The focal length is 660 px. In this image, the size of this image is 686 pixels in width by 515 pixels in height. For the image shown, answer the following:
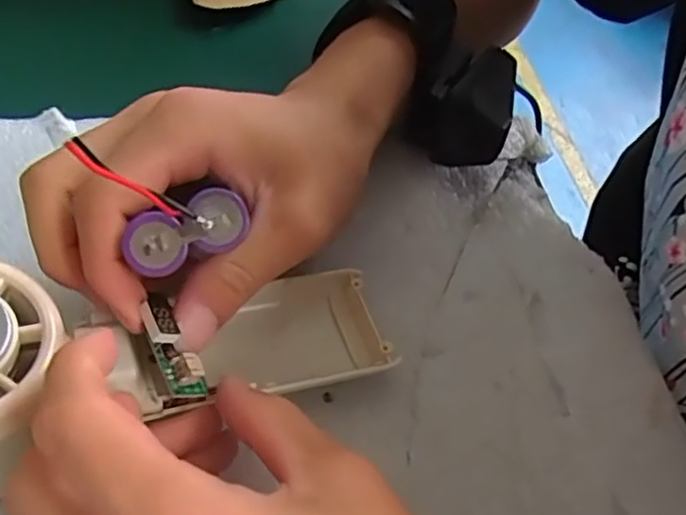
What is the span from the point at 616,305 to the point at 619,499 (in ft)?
0.267

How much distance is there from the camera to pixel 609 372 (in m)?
0.258

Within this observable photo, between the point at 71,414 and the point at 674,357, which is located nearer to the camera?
the point at 71,414

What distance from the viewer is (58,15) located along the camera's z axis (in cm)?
35.6

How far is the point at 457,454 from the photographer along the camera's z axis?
0.231 meters

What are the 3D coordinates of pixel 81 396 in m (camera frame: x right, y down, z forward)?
(-0.058, 0.031, 0.141)

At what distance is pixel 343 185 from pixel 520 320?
0.093 meters

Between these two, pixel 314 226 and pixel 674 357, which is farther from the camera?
pixel 674 357

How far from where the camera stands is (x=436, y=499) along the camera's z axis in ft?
0.718

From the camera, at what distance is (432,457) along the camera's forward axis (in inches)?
8.99

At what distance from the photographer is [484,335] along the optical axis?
0.261m

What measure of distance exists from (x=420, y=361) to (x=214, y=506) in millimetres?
132

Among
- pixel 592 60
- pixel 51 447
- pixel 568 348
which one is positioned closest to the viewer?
pixel 51 447

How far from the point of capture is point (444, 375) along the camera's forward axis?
24.9cm

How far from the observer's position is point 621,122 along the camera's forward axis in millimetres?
1625

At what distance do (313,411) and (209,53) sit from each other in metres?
0.229

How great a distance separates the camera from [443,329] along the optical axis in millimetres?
260

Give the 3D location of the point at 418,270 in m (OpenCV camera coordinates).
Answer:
(0.030, 0.006, 0.276)

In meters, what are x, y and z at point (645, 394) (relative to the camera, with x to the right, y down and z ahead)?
(0.112, 0.051, 0.255)

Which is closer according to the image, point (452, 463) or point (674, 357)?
point (452, 463)

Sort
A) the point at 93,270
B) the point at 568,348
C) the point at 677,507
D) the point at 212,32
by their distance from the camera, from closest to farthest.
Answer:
the point at 93,270 → the point at 677,507 → the point at 568,348 → the point at 212,32

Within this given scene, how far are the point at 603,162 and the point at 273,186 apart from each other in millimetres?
1393

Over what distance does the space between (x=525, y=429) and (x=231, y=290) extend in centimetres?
11.8
